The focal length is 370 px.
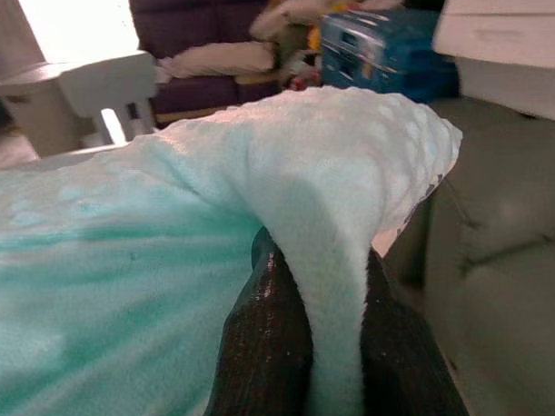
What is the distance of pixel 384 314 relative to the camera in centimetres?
6.0

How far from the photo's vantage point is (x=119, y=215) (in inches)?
4.79

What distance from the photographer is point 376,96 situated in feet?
0.499

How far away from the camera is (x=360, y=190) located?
0.071m

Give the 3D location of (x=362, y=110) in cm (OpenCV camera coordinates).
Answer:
(3.0, -3.4, 12.9)

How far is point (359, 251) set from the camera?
0.064 meters

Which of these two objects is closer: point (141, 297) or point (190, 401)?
point (190, 401)

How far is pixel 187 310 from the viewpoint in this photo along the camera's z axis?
10.1 cm

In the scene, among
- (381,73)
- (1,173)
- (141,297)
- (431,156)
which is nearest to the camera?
(141,297)

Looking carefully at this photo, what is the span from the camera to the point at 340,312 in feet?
0.202

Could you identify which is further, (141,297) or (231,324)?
(141,297)

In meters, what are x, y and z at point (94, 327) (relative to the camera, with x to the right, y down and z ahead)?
(-0.048, 0.032, 0.098)

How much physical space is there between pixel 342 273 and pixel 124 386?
0.061m

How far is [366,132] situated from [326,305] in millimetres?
61

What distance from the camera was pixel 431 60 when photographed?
90.7 centimetres

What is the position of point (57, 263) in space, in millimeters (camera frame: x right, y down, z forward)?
(-66, 17, 112)

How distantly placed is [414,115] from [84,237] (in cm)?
13.2

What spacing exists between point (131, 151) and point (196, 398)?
99 mm

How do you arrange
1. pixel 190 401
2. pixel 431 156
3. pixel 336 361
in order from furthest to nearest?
pixel 431 156 > pixel 190 401 > pixel 336 361

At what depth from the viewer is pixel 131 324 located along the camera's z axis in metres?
0.099

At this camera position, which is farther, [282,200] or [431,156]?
[431,156]

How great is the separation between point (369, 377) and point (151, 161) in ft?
0.341
